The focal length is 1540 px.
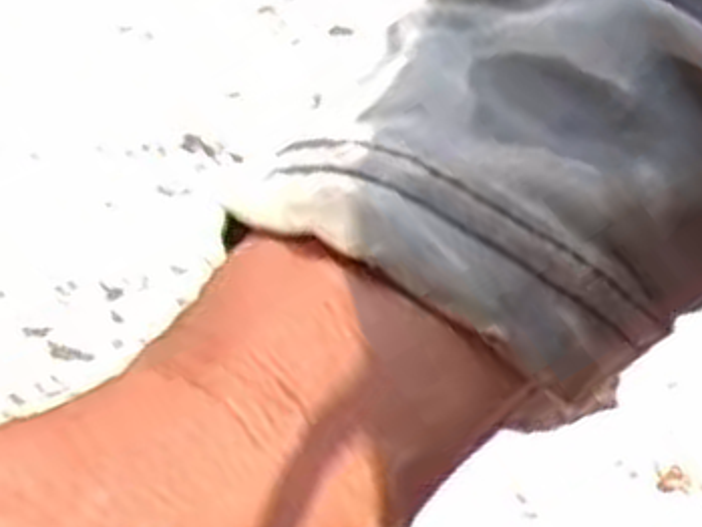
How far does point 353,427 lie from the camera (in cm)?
20.1

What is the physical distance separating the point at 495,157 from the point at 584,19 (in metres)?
0.027

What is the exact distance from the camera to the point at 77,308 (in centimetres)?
59.3

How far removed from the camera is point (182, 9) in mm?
781

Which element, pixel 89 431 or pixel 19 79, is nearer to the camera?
pixel 89 431

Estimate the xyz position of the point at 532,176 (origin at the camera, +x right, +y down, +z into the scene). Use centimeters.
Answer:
(2.5, -1.2, 21.5)

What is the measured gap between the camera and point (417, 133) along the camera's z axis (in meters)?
0.219

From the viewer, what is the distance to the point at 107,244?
620 mm

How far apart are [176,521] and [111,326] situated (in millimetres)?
416

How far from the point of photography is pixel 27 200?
0.643 m

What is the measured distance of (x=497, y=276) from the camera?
212 millimetres

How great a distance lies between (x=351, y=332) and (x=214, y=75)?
54.1 cm

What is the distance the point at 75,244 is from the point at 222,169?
0.086m

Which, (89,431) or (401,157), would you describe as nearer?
(89,431)

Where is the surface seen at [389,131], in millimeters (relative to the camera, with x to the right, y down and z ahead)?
(5, -19, 220)

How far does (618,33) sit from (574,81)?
0.033 feet

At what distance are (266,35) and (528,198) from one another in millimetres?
559

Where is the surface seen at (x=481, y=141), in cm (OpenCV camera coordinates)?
(1.9, -1.7, 21.7)

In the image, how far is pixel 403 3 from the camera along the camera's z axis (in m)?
0.800

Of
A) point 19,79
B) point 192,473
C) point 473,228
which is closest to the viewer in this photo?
point 192,473

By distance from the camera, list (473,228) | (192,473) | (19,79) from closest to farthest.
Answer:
(192,473), (473,228), (19,79)

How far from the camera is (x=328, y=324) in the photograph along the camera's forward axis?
0.208 meters
